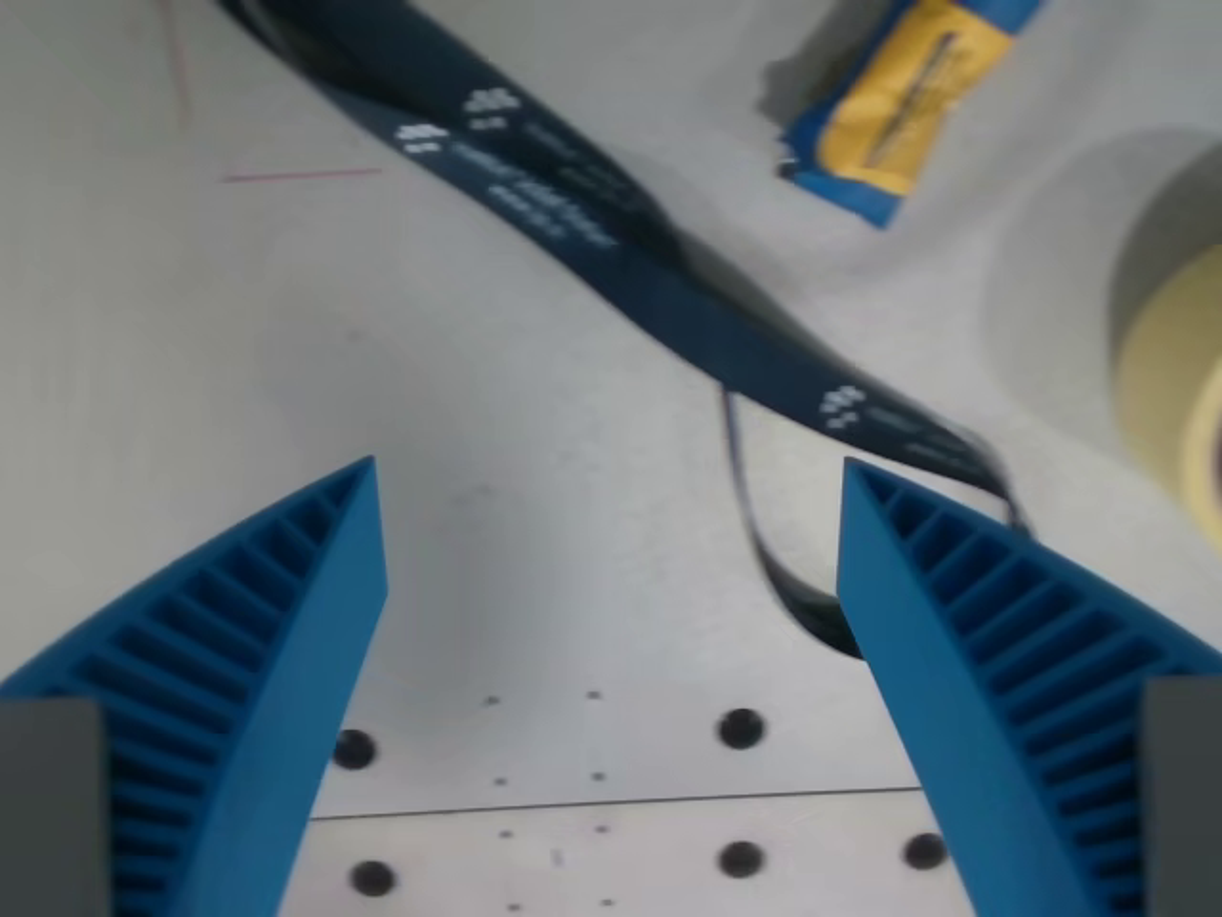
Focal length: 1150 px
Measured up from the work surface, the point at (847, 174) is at 3 centimeters.
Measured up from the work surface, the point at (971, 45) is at 3 centimeters.
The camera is 34 centimeters above the work surface.
